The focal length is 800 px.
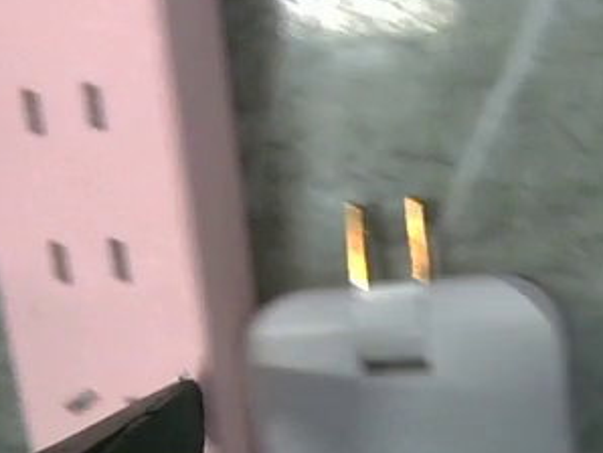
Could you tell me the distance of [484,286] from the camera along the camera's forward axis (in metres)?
0.148

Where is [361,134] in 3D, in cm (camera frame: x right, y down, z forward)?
(1.2, -1.8, 16.5)

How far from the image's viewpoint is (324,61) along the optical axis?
0.165 meters

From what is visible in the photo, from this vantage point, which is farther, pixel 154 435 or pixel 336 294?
pixel 336 294

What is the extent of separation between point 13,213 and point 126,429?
58 mm

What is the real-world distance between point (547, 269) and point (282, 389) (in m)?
0.058

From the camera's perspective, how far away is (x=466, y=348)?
0.147m

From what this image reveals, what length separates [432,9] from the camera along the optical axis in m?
0.156

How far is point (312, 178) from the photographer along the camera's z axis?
0.170 m

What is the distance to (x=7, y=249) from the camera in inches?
6.45

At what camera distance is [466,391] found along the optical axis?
0.147 metres

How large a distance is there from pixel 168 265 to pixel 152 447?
0.117ft

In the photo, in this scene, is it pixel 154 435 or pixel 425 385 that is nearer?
pixel 154 435

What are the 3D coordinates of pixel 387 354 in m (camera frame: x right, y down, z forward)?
(0.017, 0.025, 0.153)

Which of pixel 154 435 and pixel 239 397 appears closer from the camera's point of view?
pixel 154 435

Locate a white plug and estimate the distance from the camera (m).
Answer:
(411, 413), 0.152 m

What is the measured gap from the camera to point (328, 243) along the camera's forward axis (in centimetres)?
17.0

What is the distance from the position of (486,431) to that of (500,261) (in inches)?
1.36
